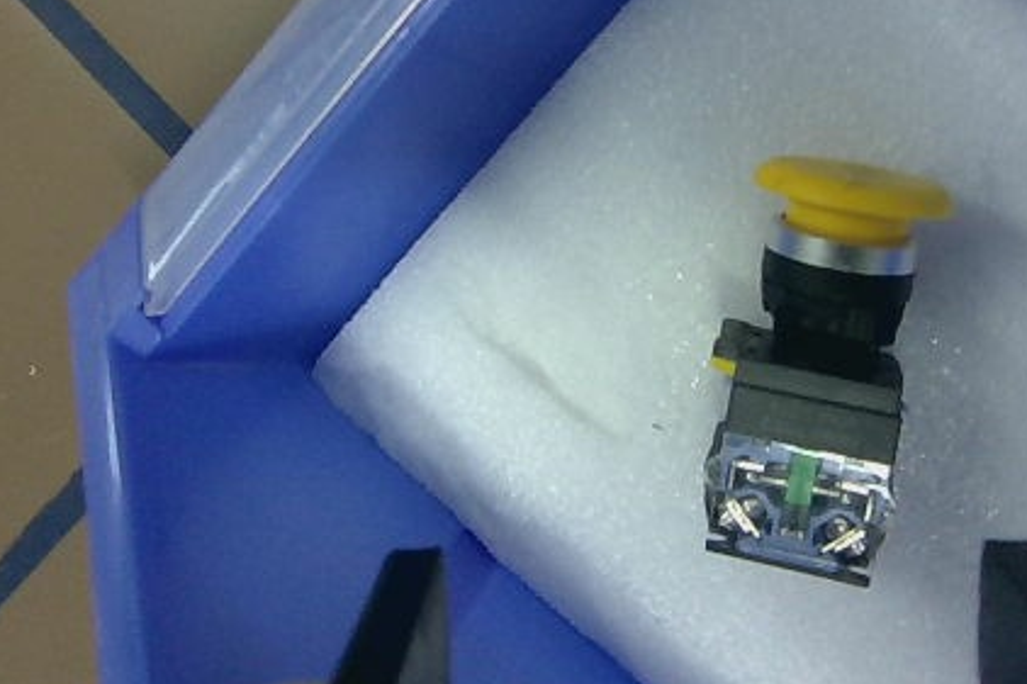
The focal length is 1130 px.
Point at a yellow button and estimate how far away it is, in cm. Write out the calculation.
Position in the image: (848, 203)
Edges: (765, 188), (945, 218)
Size in pixels = sqrt((945 - 765)^2 + (218 - 188)^2) = 182 px
Actual size: about 3.3 cm
Depth = focal length * actual size / size in pixels = 1130 * 3.3 / 182 = 20.5 cm
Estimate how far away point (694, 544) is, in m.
0.247
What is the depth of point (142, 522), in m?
0.192
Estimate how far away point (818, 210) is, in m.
0.208
